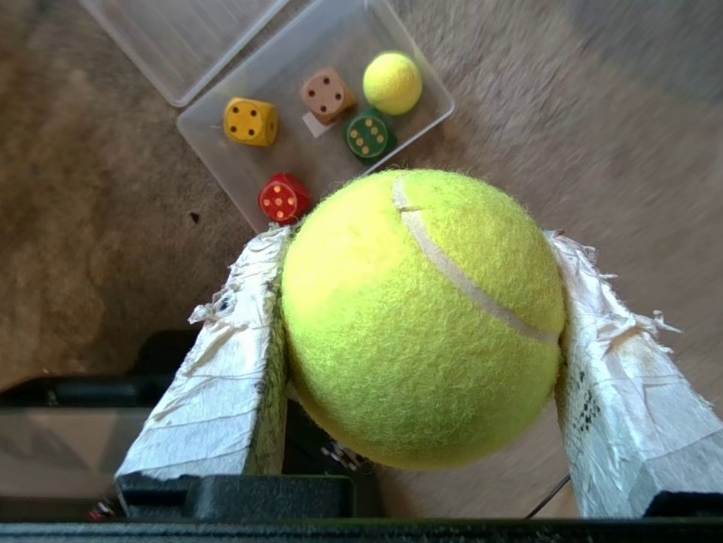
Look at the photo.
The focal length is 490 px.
farther of the spot at [101, 262] and the spot at [349, 103] ... the spot at [101, 262]
the spot at [0, 179] observed depth ... 69.1 centimeters
Distance (the spot at [68, 112], the spot at [0, 179]) ... 14.7 centimeters
lens-to-spot at [68, 112] distance ... 65.6 centimeters
dist the spot at [57, 432] to the spot at [349, 103] ... 45.2 centimeters
